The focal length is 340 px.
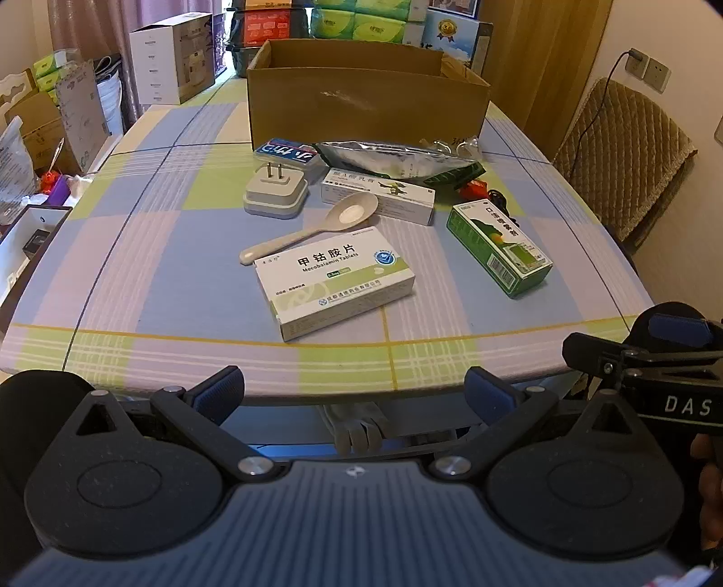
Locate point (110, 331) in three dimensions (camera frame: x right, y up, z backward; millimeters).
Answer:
(-226, -40, -244)

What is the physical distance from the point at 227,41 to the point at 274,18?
119mm

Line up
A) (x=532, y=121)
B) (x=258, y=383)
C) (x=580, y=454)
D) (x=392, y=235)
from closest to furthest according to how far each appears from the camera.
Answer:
(x=580, y=454) → (x=258, y=383) → (x=392, y=235) → (x=532, y=121)

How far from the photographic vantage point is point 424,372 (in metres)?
0.26

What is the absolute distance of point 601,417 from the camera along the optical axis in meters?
0.07

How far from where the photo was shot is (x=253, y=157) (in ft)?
1.42

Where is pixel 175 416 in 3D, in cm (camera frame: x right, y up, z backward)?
(-4.8, -3.4, -7.5)

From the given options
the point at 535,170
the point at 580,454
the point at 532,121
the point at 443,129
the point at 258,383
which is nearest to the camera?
the point at 580,454

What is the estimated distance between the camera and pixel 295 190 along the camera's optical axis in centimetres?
35.0

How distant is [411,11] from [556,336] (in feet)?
2.19

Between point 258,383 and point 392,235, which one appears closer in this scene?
point 258,383

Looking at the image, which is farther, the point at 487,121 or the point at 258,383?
the point at 487,121

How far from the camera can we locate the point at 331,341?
27.2 cm

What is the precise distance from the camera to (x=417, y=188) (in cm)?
37.8

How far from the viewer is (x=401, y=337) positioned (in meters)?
0.28

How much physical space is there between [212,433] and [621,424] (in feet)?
0.35

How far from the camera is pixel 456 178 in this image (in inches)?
15.21

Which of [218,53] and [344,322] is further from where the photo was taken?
[218,53]

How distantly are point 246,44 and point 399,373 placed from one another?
726 millimetres

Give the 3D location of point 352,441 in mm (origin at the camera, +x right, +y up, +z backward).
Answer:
(-10, -279, -565)

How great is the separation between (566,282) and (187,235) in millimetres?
435

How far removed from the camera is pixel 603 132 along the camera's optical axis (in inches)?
29.08

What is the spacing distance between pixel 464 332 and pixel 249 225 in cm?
24.3
